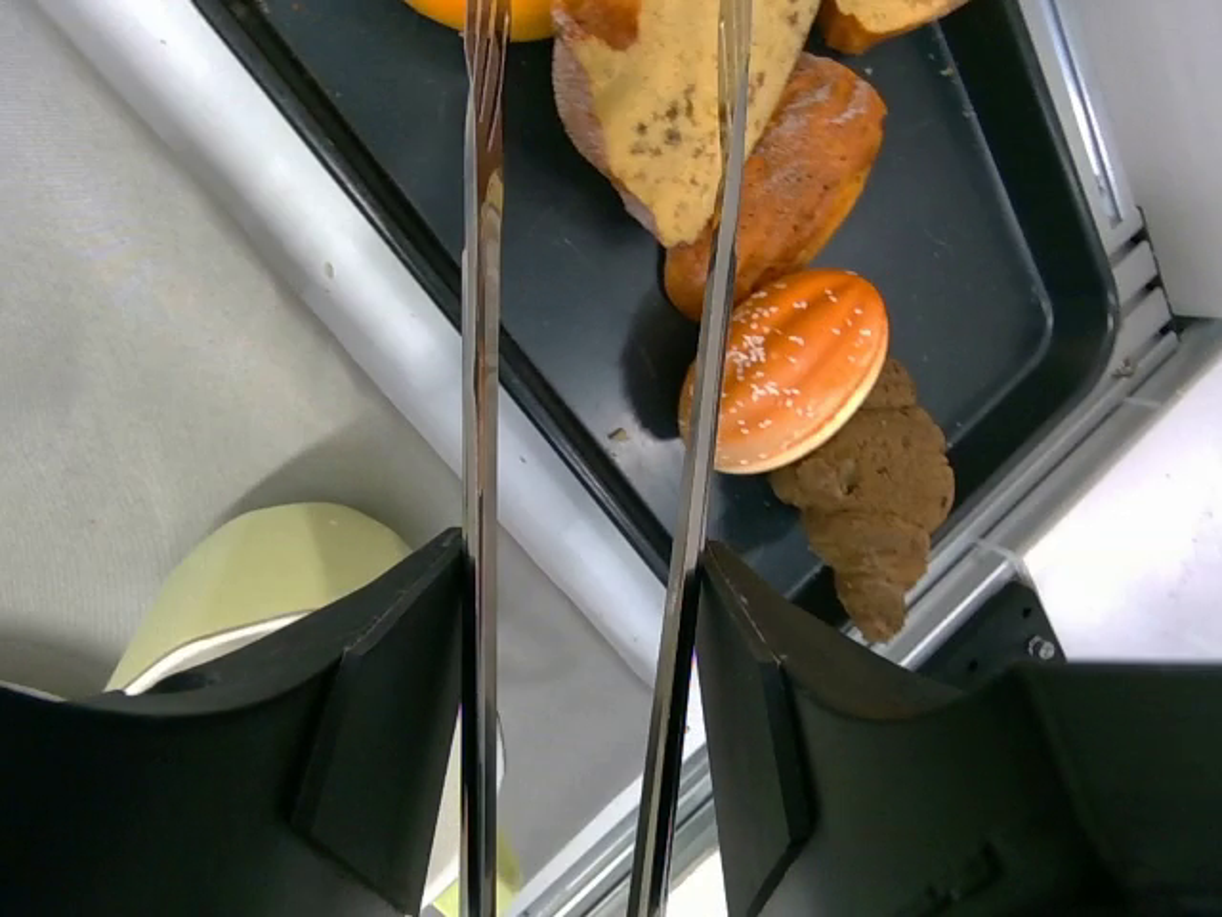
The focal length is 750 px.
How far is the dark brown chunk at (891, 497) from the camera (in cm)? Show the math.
Real span ≈ 6.2 cm
Opposite edges: (810, 546), (948, 464)
Span in pixels = √((948 - 810)² + (546 - 464)²) = 161 px
Depth = focal length × real span / span in pixels = 750 × 6.2 / 161 = 28.9 cm
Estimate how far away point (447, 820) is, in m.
0.169
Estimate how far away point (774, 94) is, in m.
0.251
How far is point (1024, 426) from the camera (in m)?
0.341
